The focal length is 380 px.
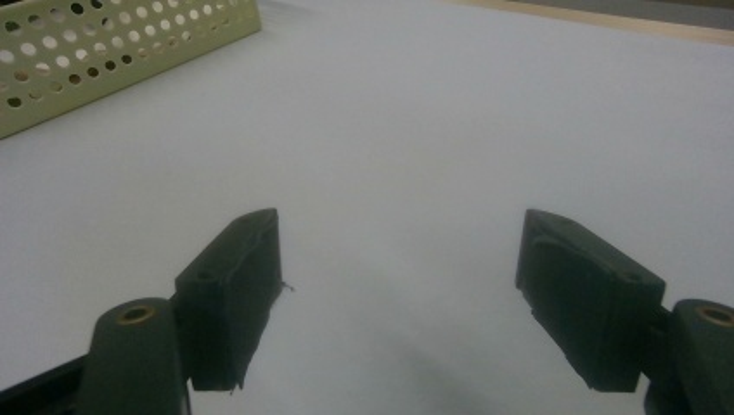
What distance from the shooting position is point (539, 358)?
14.0cm

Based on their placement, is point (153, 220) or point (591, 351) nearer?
point (591, 351)

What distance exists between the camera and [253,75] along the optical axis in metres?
0.340

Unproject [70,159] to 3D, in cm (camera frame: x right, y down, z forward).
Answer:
(-21.3, -3.4, 26.8)

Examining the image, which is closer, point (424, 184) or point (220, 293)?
point (220, 293)

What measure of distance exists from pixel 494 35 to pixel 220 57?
0.877 feet

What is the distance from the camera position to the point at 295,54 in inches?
14.30

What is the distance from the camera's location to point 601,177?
0.677ft

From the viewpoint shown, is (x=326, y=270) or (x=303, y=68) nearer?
(x=326, y=270)

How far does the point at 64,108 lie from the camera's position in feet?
1.042

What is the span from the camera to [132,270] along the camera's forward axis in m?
0.189

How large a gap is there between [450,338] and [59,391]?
4.92 inches

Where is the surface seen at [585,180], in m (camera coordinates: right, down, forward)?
(0.120, -0.015, 0.205)

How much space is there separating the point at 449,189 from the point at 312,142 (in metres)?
0.100

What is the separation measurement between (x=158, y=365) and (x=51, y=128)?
0.349 m

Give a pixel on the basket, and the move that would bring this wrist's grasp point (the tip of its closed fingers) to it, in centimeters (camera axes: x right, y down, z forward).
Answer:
(111, 44), offset (-22.8, -14.8, 20.9)

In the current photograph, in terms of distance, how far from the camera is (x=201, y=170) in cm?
24.5

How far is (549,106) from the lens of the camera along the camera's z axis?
260 millimetres
